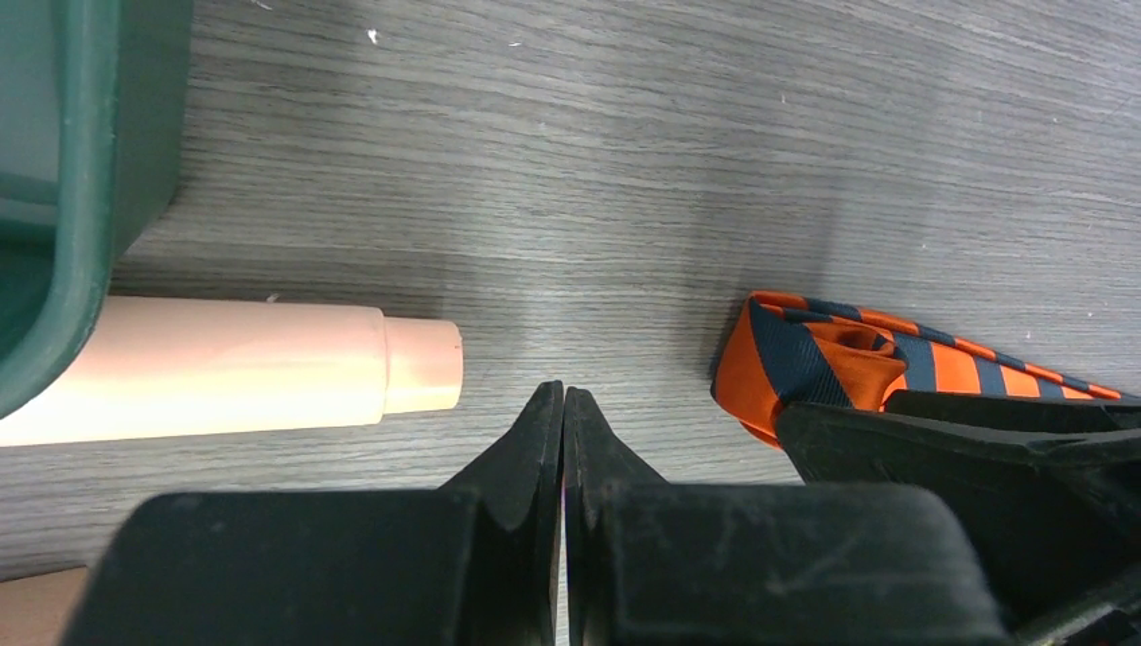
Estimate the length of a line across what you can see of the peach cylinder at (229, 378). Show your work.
True size ~ 3.0 cm
Edge pixels: (225, 302), (233, 431)
Size in pixels = sqrt((233 - 225)**2 + (431 - 302)**2) = 129 px
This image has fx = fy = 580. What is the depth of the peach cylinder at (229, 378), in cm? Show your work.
Distance from the camera = focal length * true size / size in pixels = 580 * 3.0 / 129 = 13.5 cm
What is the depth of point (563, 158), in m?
0.172
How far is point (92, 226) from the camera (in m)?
0.068
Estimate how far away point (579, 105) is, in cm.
16.9
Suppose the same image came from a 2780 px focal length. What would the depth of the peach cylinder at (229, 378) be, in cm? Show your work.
Distance from the camera = focal length * true size / size in pixels = 2780 * 3.0 / 129 = 64.7 cm
